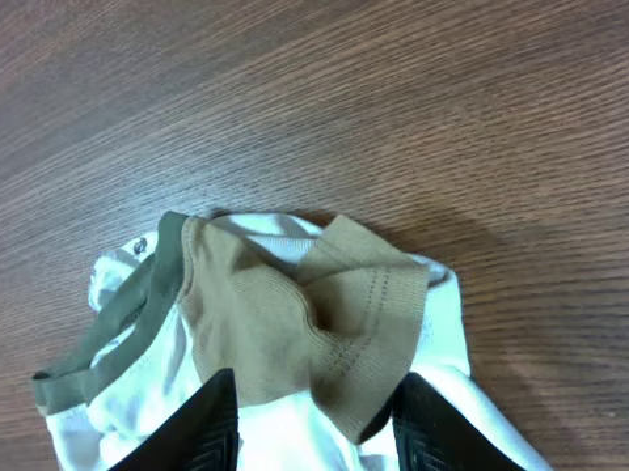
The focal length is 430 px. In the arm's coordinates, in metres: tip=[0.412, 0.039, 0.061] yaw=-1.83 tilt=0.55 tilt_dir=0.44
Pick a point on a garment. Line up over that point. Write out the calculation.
Garment: pixel (97, 429)
Spot straight below the gripper: (395, 324)
Offset right in the image ≈ -0.151 m
Offset up in the image ≈ -0.068 m
Image right, in the arm's axes = (cos(yaw), sin(yaw)) = (cos(-1.83), sin(-1.83)) = (-0.256, -0.967)
Image up, in the arm's axes = (-sin(yaw), cos(yaw)) = (0.967, -0.256)
Move = offset right × image right + offset up × image up = -0.151 × (-0.256, -0.967) + (-0.068) × (0.967, -0.256) = (-0.027, 0.163) m
New position = tip + move = (0.412, 0.039) + (-0.027, 0.163) = (0.385, 0.202) m
Length of the move = √((-0.027)² + 0.163²) = 0.165 m
Lined up already (within 0.02 m)? 0.165 ≥ 0.02, so no
